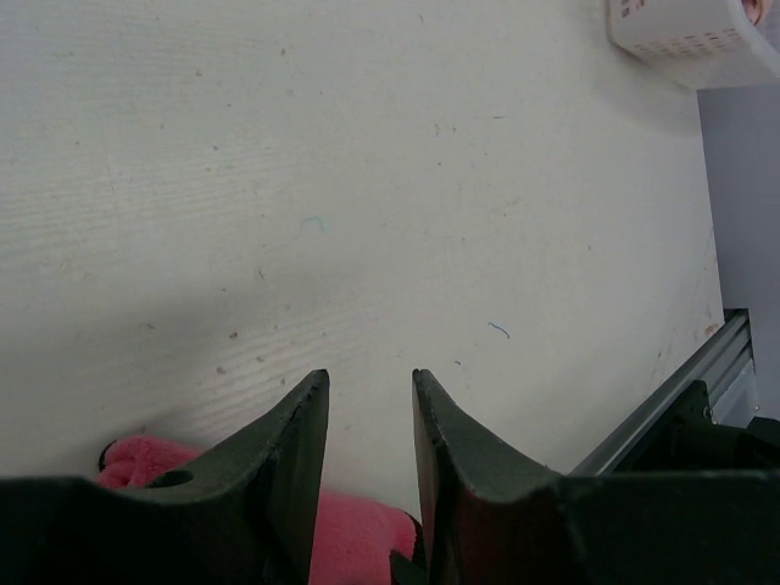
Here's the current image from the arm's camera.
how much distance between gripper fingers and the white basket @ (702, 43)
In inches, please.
That's about 16.6 inches.
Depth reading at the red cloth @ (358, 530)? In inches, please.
Roughly 8.2 inches.
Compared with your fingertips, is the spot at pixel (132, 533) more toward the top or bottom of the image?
The spot at pixel (132, 533) is closer to the bottom edge than the fingertips.
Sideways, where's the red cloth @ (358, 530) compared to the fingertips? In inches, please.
For the red cloth @ (358, 530): 0.4 inches to the left.
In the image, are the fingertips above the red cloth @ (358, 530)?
Yes.
